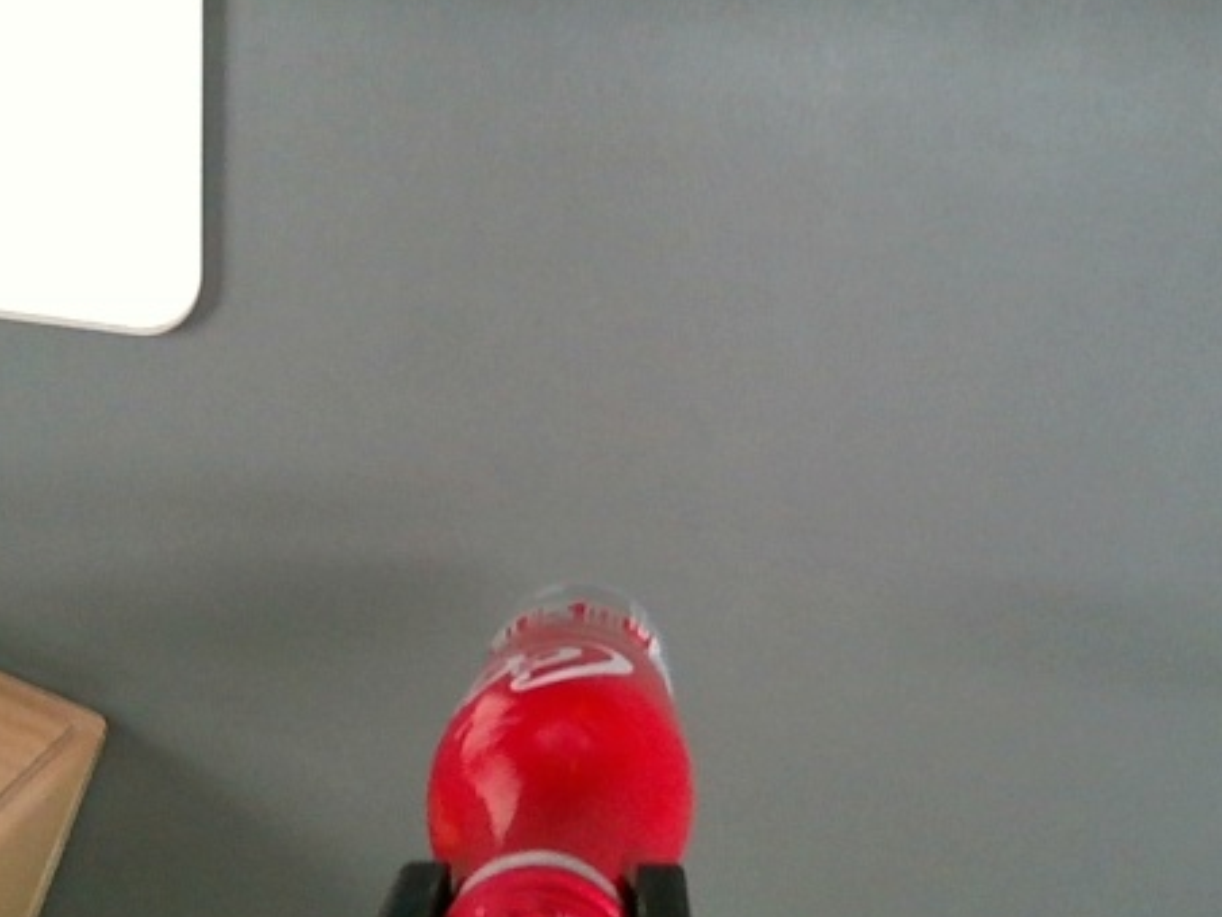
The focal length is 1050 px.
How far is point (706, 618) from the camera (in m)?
0.64
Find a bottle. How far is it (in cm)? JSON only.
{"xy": [560, 766], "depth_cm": 17.2}
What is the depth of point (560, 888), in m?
0.13
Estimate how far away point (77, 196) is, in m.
0.55
